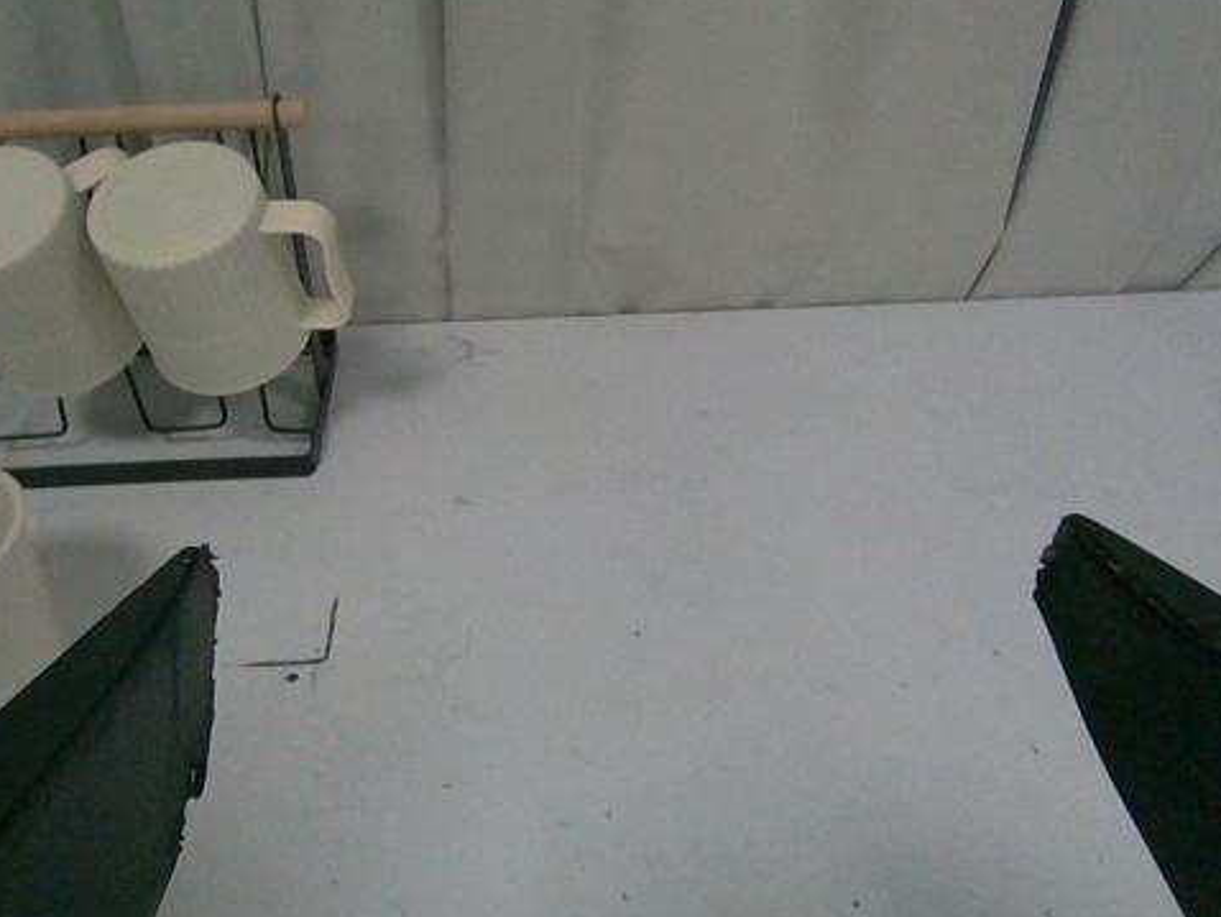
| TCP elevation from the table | 10.1in |
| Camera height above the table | 12.9in |
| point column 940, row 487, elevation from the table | 0.0in |
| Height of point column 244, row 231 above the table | 5.8in |
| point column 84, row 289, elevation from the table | 4.6in |
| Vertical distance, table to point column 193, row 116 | 6.7in |
